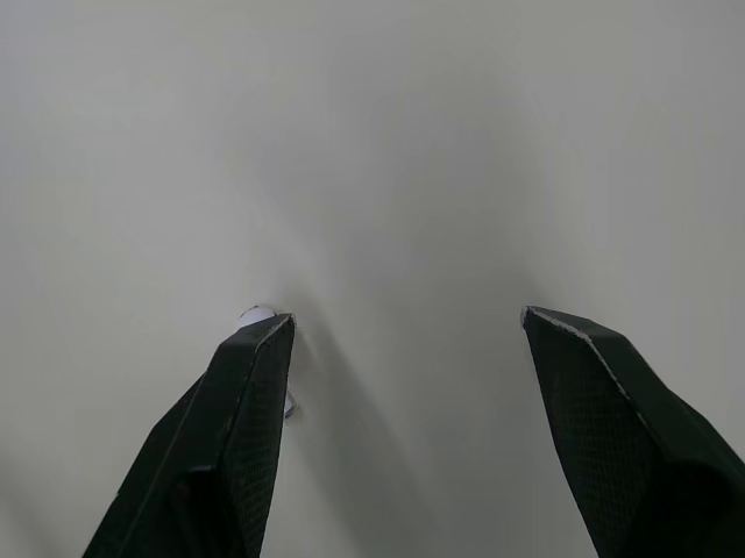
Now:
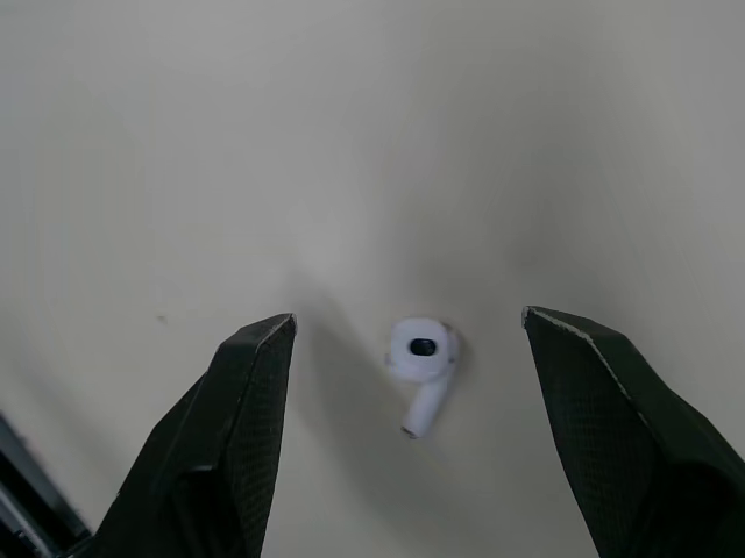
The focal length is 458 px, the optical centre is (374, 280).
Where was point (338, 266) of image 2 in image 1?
[139, 264]
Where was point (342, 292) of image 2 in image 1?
[142, 290]
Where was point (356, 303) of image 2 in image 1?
[155, 302]
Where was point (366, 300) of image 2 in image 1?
[165, 299]
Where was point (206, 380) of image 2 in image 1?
on the gripper
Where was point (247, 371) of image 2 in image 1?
on the gripper
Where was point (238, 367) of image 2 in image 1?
on the gripper
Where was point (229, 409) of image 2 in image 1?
on the gripper
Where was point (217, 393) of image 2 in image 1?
on the gripper
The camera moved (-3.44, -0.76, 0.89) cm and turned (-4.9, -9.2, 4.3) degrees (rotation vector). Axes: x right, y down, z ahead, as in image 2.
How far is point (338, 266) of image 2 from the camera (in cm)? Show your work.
In image 1: (139, 264)
Lens distortion: small
Corrected for the turn = (139, 264) rotated by (4.9, 9.2, -4.3) degrees = (223, 241)
Disparity in x = 223 − 338 = -115 px
Pixels from centre = 223 − 374 = -151 px
Depth = (focal length × move right − pixels from centre × move ahead) / disparity = (458 × (-3.44) − (-151) × 0.89) / (-115) = (-1575.52 − (-134.39)) / (-115) = -1441.13 / (-115) = 12.5 cm
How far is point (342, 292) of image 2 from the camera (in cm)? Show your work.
In image 1: (142, 290)
Lens distortion: small
Corrected for the turn = (142, 290) rotated by (4.9, 9.2, -4.3) degrees = (228, 265)
Disparity in x = 228 − 342 = -114 px
Pixels from centre = 228 − 374 = -146 px
Depth = (focal length × move right − pixels from centre × move ahead) / disparity = (458 × (-3.44) − (-146) × 0.89) / (-114) = (-1575.52 − (-129.94)) / (-114) = -1445.58 / (-114) = 12.7 cm
